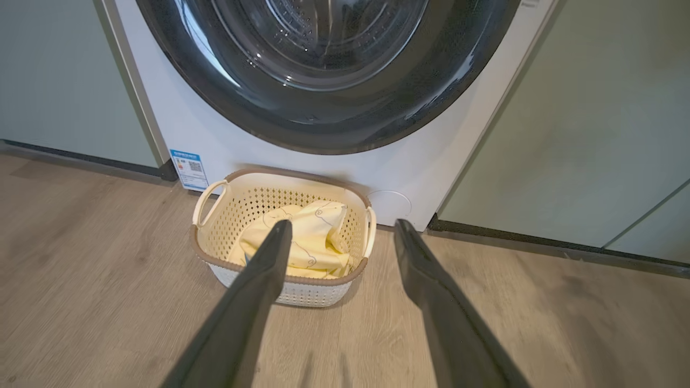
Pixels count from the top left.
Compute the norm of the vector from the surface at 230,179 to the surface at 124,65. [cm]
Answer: 26.6 centimetres.
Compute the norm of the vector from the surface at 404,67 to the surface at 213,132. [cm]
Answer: 37.4 centimetres.
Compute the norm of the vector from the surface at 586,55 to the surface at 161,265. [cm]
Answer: 80.9 centimetres.
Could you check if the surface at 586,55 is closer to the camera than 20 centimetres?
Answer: No.
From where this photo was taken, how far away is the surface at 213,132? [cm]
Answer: 51.5 centimetres.
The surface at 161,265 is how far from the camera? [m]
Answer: 0.535 metres.
